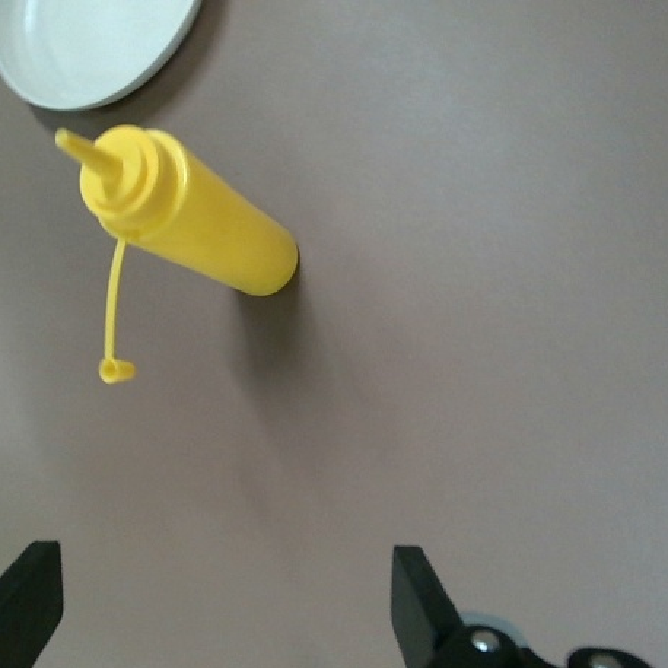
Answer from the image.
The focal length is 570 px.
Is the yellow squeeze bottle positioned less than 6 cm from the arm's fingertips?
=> no
